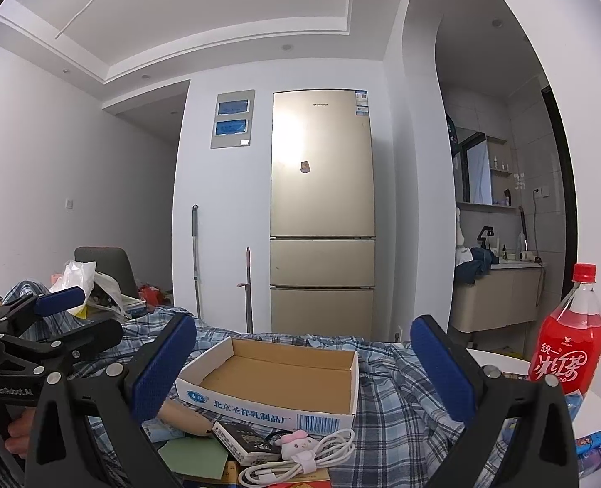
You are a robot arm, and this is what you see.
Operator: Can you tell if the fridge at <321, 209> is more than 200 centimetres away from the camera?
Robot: no
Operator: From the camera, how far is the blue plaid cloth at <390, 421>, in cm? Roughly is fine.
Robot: Maybe 26 centimetres.
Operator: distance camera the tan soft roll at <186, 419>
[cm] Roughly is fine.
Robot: I'd estimate 20 centimetres.
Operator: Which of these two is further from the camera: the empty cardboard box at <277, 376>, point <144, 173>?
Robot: I'd go with point <144, 173>.
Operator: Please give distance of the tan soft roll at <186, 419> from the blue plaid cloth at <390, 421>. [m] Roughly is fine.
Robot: Approximately 0.24 metres.
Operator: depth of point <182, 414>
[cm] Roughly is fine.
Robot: The camera is 20 centimetres from point <182, 414>.
